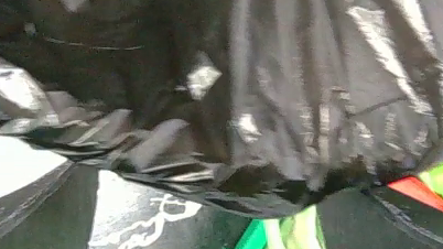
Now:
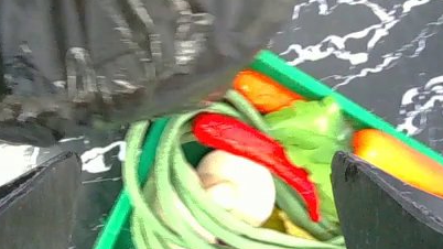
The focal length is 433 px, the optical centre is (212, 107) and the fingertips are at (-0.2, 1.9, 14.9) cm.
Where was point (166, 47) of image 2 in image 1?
out of view
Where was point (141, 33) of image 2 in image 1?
[419, 68]
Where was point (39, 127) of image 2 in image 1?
[278, 200]
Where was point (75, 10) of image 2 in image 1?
[330, 29]
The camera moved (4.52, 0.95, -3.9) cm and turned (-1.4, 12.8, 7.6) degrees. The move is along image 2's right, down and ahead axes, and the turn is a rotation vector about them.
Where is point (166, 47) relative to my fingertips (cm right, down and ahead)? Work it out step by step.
Match in image 1: out of view, so can't triangulate
Depth by eye ≈ 14.0 cm
Right of the camera = (x - centre x) × depth / focal length = (166 - 212) × 14.0 / 433 = -1.5 cm
Down from the camera = (y - centre y) × depth / focal length = (47 - 107) × 14.0 / 433 = -1.9 cm
Offset = (right, down, depth) - fingertips = (-1.5, -1.9, 14.0) - (-0.2, 1.9, 14.9) = (-1.3, -3.8, -0.9) cm
Is that point where the fingertips would close? no
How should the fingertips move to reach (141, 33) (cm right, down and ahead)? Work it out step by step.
Match in image 1: (419, 68)
Lens distortion: small
With the camera's turn undone = (419, 68) rotated by (1.4, -12.8, -7.6) degrees = (304, 42)
Disparity in x = 304 - 141 = 163 px
Pixels from centre = 304 - 212 = 92 px
Depth = (focal length × move right - pixels from centre × move ahead) / disparity = (433 × 4.52 - 92 × (-3.9)) / 163 = (1957.16 - (-358.8)) / 163 = 2315.96 / 163 = 14.2 cm
Right of the camera = (x - centre x) × depth / focal length = (141 - 212) × 14.2 / 433 = -2.3 cm
Down from the camera = (y - centre y) × depth / focal length = (33 - 107) × 14.2 / 433 = -2.4 cm
Offset = (right, down, depth) - fingertips = (-2.3, -2.4, 14.2) - (-0.2, 1.9, 14.9) = (-2.1, -4.3, -0.7) cm
Is that point where the fingertips would close? no
